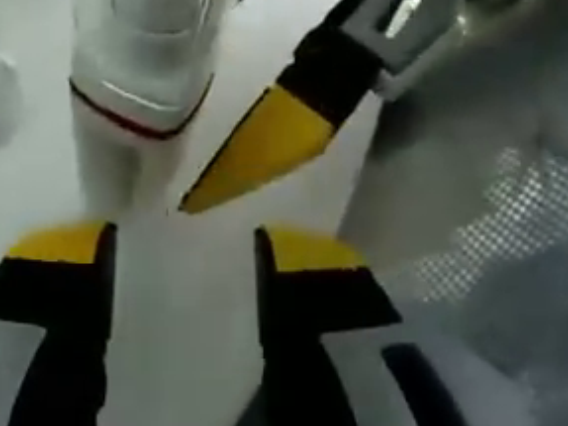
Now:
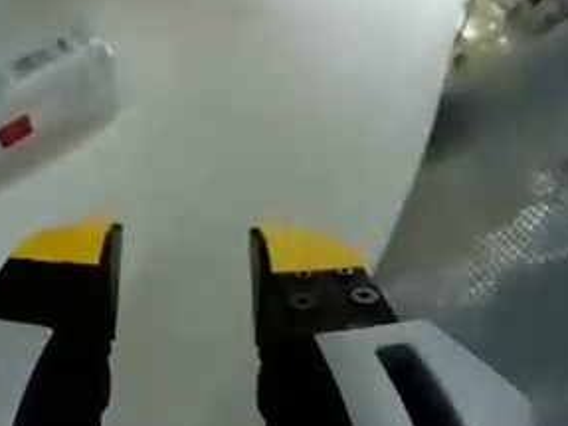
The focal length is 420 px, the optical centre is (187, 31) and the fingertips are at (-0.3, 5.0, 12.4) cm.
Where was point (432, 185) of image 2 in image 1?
[390, 175]
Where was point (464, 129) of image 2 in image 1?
[420, 114]
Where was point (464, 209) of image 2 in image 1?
[431, 199]
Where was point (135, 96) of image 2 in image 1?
[37, 108]
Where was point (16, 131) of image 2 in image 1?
out of view
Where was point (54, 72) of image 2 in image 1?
out of view
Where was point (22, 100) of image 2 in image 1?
out of view
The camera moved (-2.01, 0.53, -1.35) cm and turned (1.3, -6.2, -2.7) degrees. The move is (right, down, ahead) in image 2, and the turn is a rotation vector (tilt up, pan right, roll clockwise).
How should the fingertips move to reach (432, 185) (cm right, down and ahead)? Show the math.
Match in image 1: (390, 175)
Lens distortion: too large to triangulate
Depth by eye ≈ 17.2 cm
Right of the camera ≈ 12.1 cm
Down from the camera ≈ 7.6 cm
Offset = (right, down, depth) - fingertips = (12.1, 7.6, 17.2) - (-0.3, 5.0, 12.4) = (12.4, 2.6, 4.8) cm
Is that point where the fingertips would close? no
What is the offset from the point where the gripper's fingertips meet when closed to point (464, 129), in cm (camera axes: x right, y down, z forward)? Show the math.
Match in image 1: (420, 114)
Lens distortion: too large to triangulate
Depth by eye ≈ 19.3 cm
Right of the camera ≈ 15.5 cm
Down from the camera ≈ 5.5 cm
Offset = (right, down, depth) - fingertips = (15.5, 5.5, 19.3) - (-0.3, 5.0, 12.4) = (15.8, 0.5, 6.9) cm
Is that point where the fingertips would close? no
